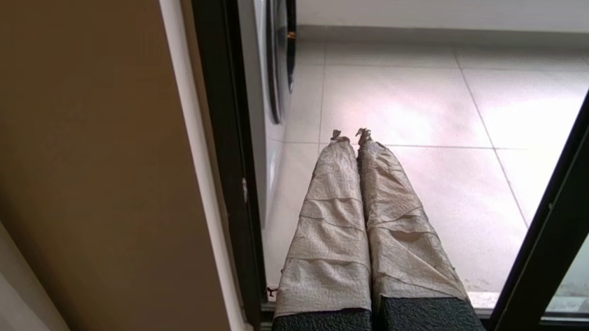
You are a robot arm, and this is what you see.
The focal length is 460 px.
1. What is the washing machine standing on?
The washing machine is standing on the tiled floor.
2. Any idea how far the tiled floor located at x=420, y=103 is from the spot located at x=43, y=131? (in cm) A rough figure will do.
The tiled floor located at x=420, y=103 and the spot located at x=43, y=131 sit about 141 centimeters from each other.
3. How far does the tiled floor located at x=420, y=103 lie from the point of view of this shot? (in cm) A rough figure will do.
From the lens, the tiled floor located at x=420, y=103 is about 168 centimeters away.
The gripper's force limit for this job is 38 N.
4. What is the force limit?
The force limit is 38 N.
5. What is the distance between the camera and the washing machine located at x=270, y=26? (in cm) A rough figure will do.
The washing machine located at x=270, y=26 appears at a camera distance of 93 centimeters.
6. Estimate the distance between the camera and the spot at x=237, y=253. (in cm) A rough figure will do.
The picture puts the spot at x=237, y=253 at a depth of 76 centimeters.
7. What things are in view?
Washing machine, tiled floor, dark door frame, brown panel, wrapped gripper fingers
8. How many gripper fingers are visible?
Two
